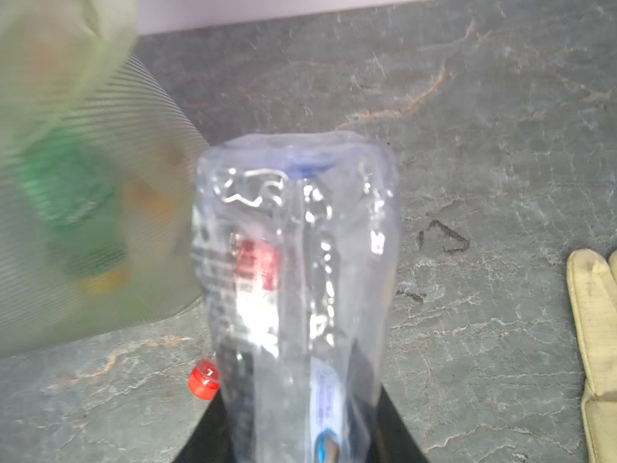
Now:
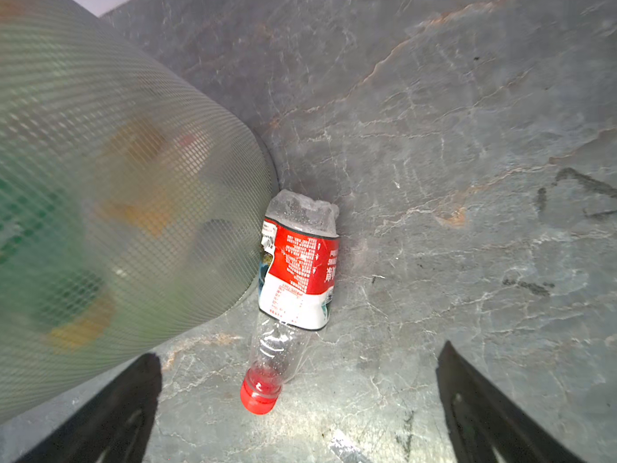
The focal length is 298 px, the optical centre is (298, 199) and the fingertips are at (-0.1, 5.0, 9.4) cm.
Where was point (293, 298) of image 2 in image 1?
[250, 294]
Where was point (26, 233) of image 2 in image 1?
[95, 208]
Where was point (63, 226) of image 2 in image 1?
[114, 207]
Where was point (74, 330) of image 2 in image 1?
[99, 283]
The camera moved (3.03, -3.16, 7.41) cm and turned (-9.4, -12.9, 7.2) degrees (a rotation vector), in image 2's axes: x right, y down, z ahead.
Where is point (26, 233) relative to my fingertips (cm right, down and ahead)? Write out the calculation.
In image 1: (95, 208)
Lens distortion: small
Without the rotation = (95, 208) rotated by (9.4, 12.9, -7.2) degrees = (181, 179)
Disparity in x = 181 - 26 = 155 px
Pixels from centre = 181 - 298 = -117 px
Depth = (focal length · move right - pixels from centre · move ahead) / disparity = (298 · 3.03 - (-117) · 7.41) / 155 = (902.94 - (-866.97)) / 155 = 1769.91 / 155 = 11.4 cm
Right of the camera = (x - centre x) · depth / focal length = (26 - 298) · 11.4 / 298 = -10.4 cm
Down from the camera = (y - centre y) · depth / focal length = (233 - 199) · 11.4 / 298 = 1.3 cm
From the fingertips = (right, down, depth) - fingertips = (-10.4, 1.3, 11.4) - (-0.1, 5.0, 9.4) = (-10.3, -3.7, 2.0) cm
Between the fingers? no
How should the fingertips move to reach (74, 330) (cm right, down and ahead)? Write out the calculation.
In image 1: (99, 283)
Lens distortion: small
Without the rotation = (99, 283) rotated by (9.4, 12.9, -7.2) degrees = (197, 243)
Disparity in x = 197 - 74 = 123 px
Pixels from centre = 197 - 298 = -101 px
Depth = (focal length · move right - pixels from centre · move ahead) / disparity = (298 · 3.03 - (-101) · 7.41) / 123 = (902.94 - (-748.41)) / 123 = 1651.35 / 123 = 13.4 cm
Right of the camera ≈ -10.1 cm
Down from the camera ≈ 5.5 cm
From the fingertips = (right, down, depth) - fingertips = (-10.1, 5.5, 13.4) - (-0.1, 5.0, 9.4) = (-10.0, 0.5, 4.0) cm
Between the fingers? no
